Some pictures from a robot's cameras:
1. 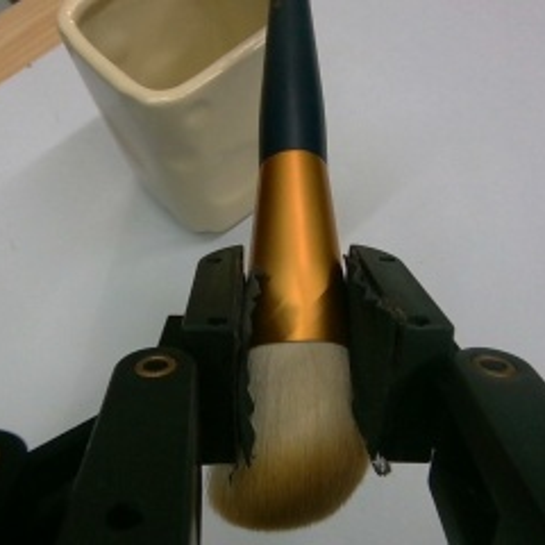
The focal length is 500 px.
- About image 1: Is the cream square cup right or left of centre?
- left
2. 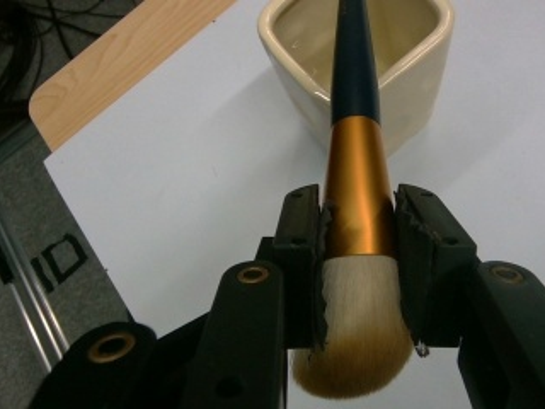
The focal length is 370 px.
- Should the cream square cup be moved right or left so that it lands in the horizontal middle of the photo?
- left
